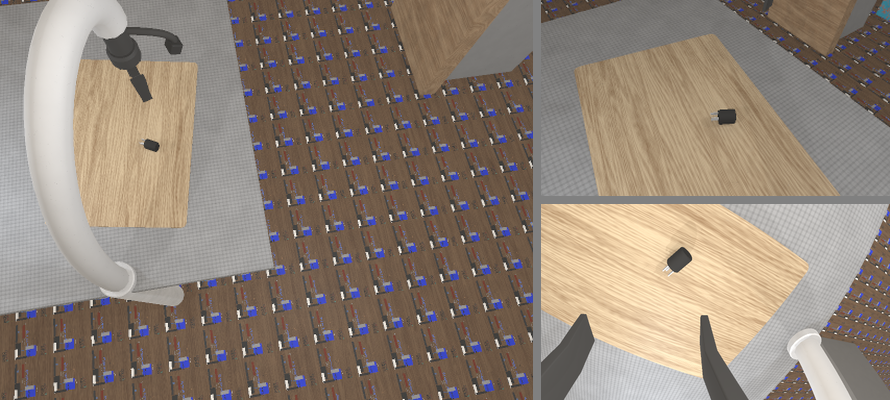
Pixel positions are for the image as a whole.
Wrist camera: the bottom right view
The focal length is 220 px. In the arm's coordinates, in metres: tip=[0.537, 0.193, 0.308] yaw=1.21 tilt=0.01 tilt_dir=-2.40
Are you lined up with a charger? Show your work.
Charger: pixel (678, 260)
Going straight down, the gripper lands at: (669, 230)
Offset right in the picture ≈ 0.016 m
Offset up in the picture ≈ -0.041 m
Picture right, in the arm's axes = (cos(yaw), sin(yaw)) = (cos(1.21), sin(1.21)) = (0.353, 0.936)
Picture up, in the arm's axes = (-sin(yaw), cos(yaw)) = (-0.936, 0.353)
Move = offset right · picture right + offset up · picture up = 0.016 · (0.353, 0.936) + (-0.041) · (-0.936, 0.353) = (0.044, 0.001) m
New position = tip + move = (0.537, 0.193) + (0.044, 0.001) = (0.581, 0.194) m
Length of the move = √(0.044² + 0.001²) = 0.044 m
Lined up (within 0.02 m)? 0.044 ≥ 0.02, so no
